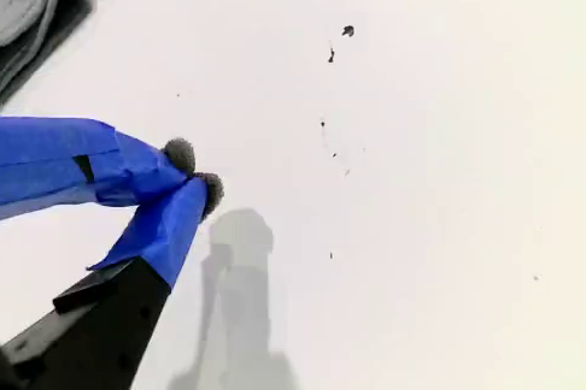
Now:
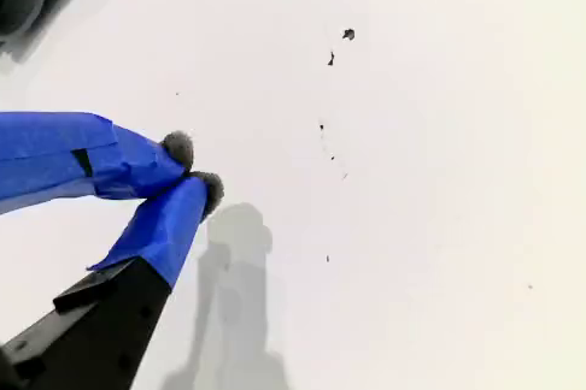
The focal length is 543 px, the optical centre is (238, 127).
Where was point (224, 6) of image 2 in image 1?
[223, 10]
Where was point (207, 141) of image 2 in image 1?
[208, 144]
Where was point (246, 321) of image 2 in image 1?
[249, 322]
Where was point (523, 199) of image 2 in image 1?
[521, 195]
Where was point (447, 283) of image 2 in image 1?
[448, 280]
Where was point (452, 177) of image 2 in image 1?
[450, 175]
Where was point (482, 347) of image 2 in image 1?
[483, 342]
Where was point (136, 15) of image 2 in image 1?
[136, 21]
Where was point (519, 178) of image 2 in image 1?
[516, 174]
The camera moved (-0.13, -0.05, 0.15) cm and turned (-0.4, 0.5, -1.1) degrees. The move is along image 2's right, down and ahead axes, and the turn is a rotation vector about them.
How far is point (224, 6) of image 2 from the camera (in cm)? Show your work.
Same point in image 1: (223, 10)
Lens distortion: small
Corrected for the turn = (223, 10) rotated by (0.4, -0.5, 1.1) degrees = (221, 6)
Disparity in x = 221 - 224 = -3 px, too small to triangulate
Estimated depth ~ 18.5 cm
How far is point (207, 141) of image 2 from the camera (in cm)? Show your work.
Same point in image 1: (208, 144)
Lens distortion: small
Corrected for the turn = (208, 144) rotated by (0.4, -0.5, 1.1) degrees = (203, 140)
Disparity in x = 203 - 207 = -4 px, too small to triangulate
Estimated depth ~ 17.2 cm
